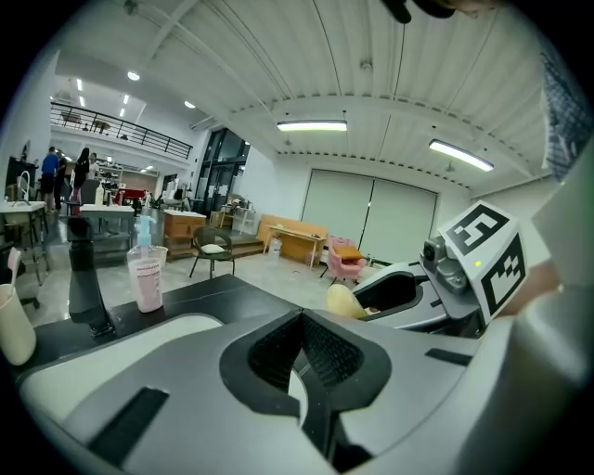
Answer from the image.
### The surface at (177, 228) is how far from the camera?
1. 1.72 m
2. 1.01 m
1.

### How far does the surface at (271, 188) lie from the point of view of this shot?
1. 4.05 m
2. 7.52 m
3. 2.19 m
1.

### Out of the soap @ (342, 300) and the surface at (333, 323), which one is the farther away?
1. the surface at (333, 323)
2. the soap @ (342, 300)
2.

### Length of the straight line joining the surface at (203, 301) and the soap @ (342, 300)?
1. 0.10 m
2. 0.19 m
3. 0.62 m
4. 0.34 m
4.

